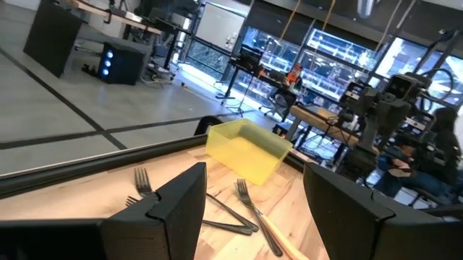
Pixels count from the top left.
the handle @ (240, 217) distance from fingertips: 336 mm
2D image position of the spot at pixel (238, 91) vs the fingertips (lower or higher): higher
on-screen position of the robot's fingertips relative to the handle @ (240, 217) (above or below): above
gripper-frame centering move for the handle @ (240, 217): right 1 mm; down 231 mm
